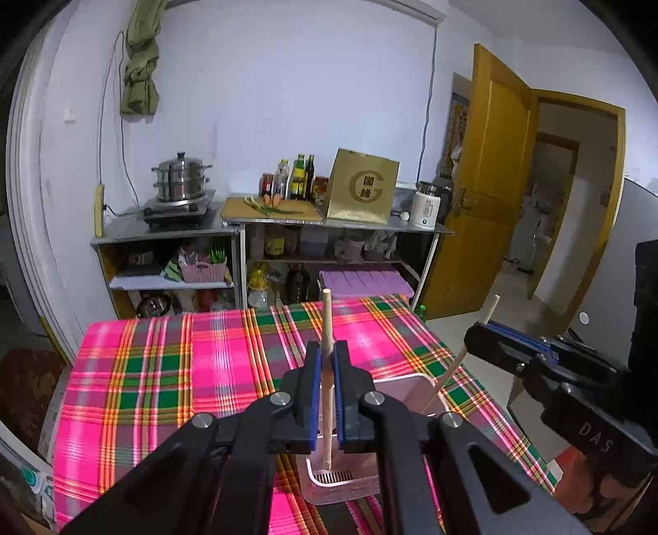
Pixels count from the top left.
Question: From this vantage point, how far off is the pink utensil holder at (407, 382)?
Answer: 25.6 cm

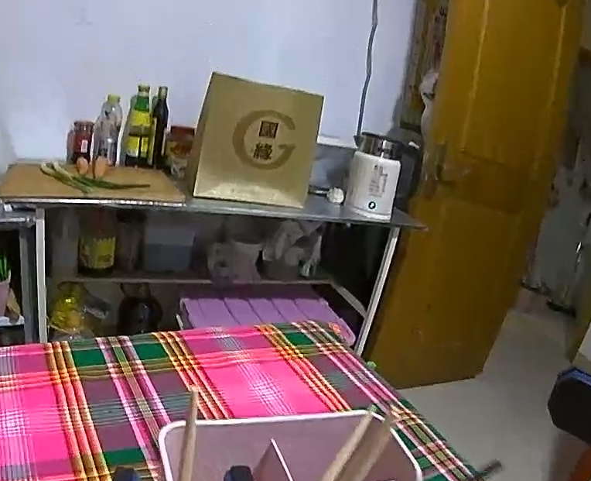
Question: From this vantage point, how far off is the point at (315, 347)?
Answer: 62.6 cm

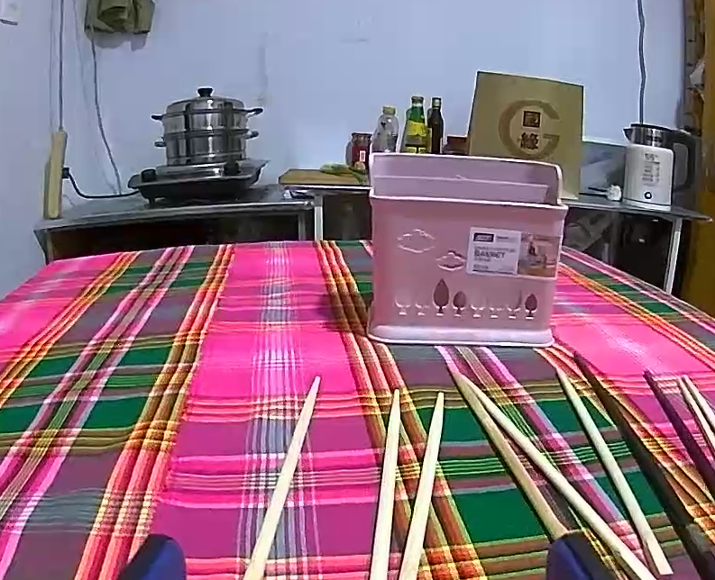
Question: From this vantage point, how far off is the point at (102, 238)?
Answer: 143.1 cm

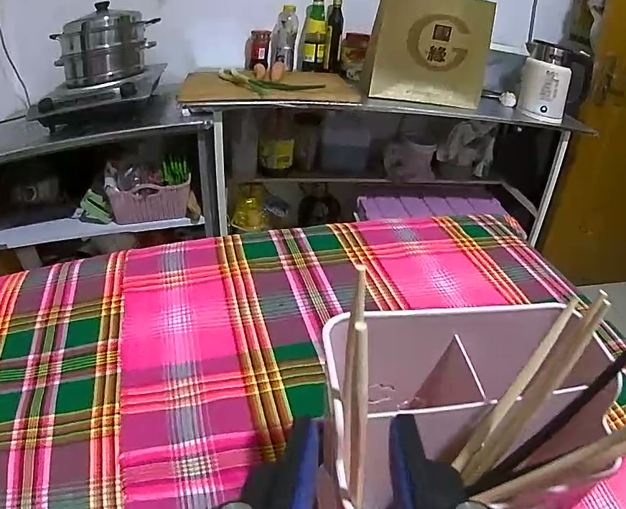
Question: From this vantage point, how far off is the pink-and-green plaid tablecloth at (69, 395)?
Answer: 31.1 cm

